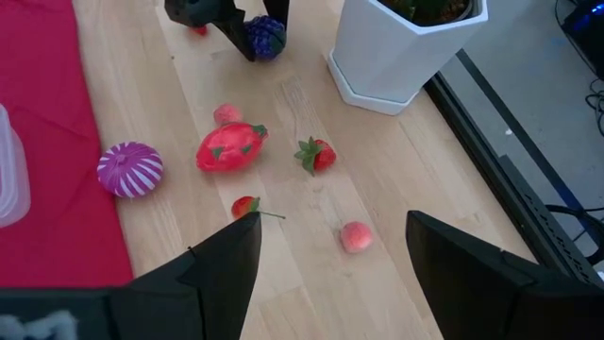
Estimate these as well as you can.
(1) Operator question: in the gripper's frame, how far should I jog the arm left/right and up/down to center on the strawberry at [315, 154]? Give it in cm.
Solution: To center the strawberry at [315, 154] on the tool axis, the gripper moves 0.2cm to the right and 4.1cm down.
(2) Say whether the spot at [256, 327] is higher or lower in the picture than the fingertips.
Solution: In the picture, the spot at [256, 327] appears lower than the fingertips.
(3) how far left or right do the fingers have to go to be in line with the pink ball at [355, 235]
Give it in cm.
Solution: 4.0cm to the right to line up with the pink ball at [355, 235].
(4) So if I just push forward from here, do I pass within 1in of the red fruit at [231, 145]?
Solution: nope
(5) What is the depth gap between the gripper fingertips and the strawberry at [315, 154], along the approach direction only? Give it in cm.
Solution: 21.4cm.
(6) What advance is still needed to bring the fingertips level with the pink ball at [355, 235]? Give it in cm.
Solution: About 16.5cm along the axis.
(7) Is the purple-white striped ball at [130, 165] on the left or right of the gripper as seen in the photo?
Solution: My answer: left.
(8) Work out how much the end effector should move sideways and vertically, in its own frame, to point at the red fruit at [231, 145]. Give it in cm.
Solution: The sideways and vertical offset from the gripper's axis to the red fruit at [231, 145] is 8.0cm to the left and 2.4cm down.
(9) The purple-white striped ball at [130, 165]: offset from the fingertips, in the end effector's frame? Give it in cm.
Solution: The hand-frame displacement from the fingertips to the purple-white striped ball at [130, 165] is 16.8cm to the left, 3.6cm down and 16.4cm forward.
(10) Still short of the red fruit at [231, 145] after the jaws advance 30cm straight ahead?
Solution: nope
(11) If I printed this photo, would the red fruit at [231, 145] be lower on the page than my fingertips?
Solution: Nope.
